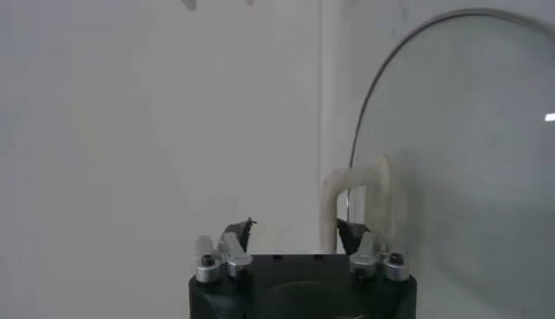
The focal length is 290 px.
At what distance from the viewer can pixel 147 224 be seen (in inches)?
21.18

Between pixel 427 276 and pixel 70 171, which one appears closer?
pixel 427 276

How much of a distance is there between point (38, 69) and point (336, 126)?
0.54 m

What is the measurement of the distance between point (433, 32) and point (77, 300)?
2.257 ft

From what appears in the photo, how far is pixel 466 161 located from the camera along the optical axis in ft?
0.54

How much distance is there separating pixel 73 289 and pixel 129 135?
1.008 feet

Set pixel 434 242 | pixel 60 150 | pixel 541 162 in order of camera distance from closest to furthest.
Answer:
pixel 541 162, pixel 434 242, pixel 60 150

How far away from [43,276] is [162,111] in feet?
1.24

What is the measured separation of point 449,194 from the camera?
0.18 metres

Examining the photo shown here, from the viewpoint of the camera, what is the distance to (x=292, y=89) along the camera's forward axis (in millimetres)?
554

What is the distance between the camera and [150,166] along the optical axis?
53.4 cm

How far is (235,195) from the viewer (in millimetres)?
551

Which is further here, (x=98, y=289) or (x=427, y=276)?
(x=98, y=289)

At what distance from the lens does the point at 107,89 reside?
1.713ft

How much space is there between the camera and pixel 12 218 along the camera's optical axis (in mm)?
516

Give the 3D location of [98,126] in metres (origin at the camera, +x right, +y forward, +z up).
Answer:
(-0.333, 0.523, 0.064)

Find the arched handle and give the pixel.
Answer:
(357, 182)

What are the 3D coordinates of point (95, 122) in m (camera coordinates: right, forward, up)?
(-0.338, 0.522, 0.070)
